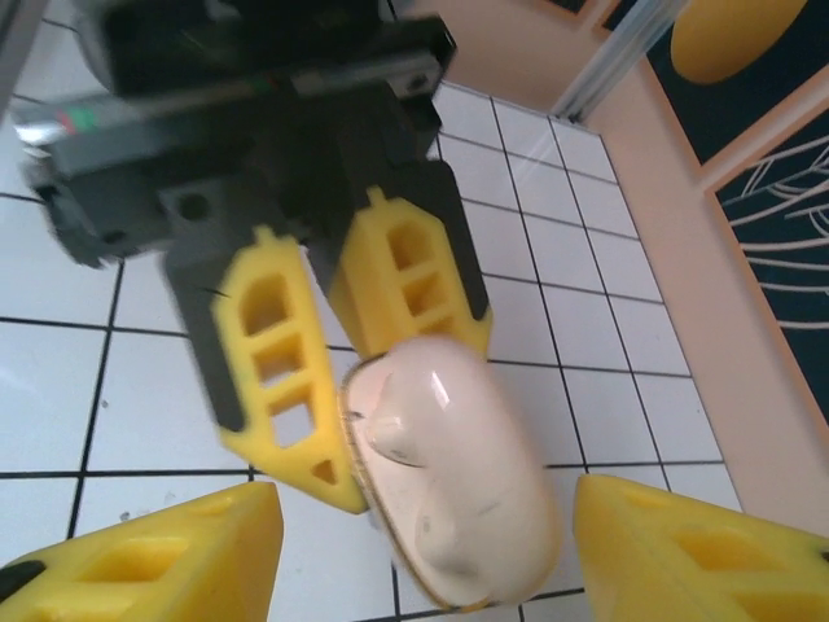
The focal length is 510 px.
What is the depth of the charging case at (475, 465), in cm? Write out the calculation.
True size: about 3.2 cm
Opposite edges: (378, 514), (528, 439)
Size in the image = sqrt((528 - 378)^2 + (514 - 439)^2) = 168 px
Depth = focal length * true size / size in the image = 510 * 3.2 / 168 = 9.7 cm
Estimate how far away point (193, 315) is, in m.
0.097
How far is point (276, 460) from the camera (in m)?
0.104
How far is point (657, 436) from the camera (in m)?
0.532
